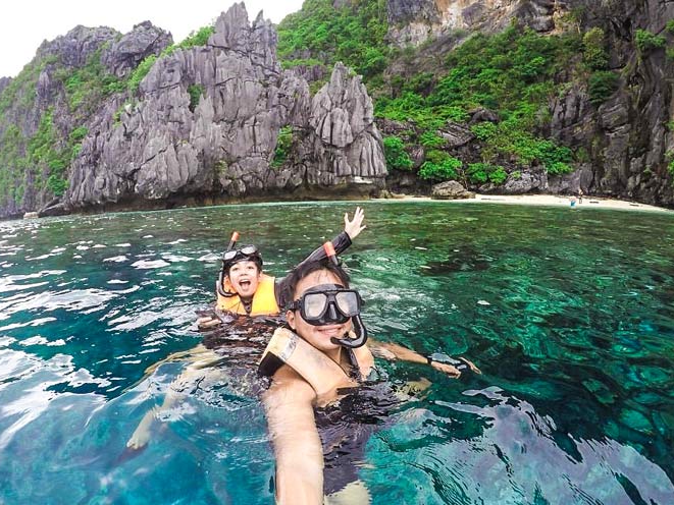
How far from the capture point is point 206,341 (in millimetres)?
4220

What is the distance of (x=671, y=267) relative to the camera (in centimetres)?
800

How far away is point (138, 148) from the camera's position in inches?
1451

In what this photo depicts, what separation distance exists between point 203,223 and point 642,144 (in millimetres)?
29999

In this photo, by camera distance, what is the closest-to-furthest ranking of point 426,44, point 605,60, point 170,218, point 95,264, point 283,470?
point 283,470, point 95,264, point 170,218, point 605,60, point 426,44

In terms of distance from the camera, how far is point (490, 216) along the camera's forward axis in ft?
63.1

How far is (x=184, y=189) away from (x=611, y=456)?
36.9m

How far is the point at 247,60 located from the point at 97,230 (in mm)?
29216

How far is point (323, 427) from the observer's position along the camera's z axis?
2.41 metres

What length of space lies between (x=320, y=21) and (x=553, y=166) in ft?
172

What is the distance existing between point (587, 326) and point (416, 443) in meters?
3.26

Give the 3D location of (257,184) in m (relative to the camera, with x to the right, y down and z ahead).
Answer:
(-7.19, -6.13, 37.17)

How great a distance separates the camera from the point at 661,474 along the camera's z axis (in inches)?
87.8

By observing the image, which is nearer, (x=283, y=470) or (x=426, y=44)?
(x=283, y=470)

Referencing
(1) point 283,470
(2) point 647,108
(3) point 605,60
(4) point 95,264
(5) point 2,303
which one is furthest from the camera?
(3) point 605,60

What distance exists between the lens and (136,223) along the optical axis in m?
21.5

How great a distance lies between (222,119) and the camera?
127 feet

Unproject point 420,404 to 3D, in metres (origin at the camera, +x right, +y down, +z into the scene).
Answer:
(0.59, 1.08, 2.93)

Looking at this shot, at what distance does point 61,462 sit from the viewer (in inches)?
94.3

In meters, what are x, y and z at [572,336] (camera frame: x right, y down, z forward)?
(2.52, 0.90, 4.44)

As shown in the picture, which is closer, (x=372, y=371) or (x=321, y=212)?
(x=372, y=371)

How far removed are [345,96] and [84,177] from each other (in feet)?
85.1

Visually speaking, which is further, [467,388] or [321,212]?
[321,212]
